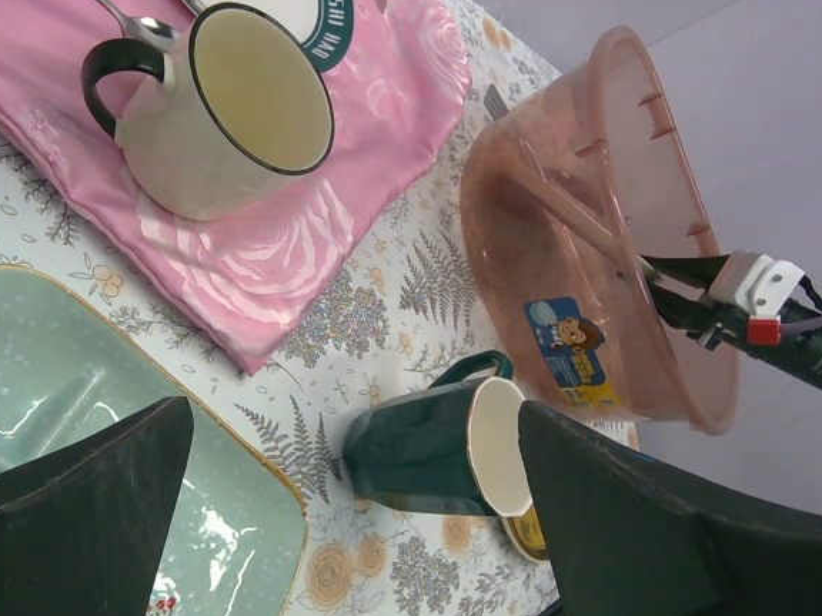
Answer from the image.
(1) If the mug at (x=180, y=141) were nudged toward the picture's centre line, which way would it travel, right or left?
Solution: Right
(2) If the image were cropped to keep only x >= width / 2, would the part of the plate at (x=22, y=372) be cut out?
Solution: Yes
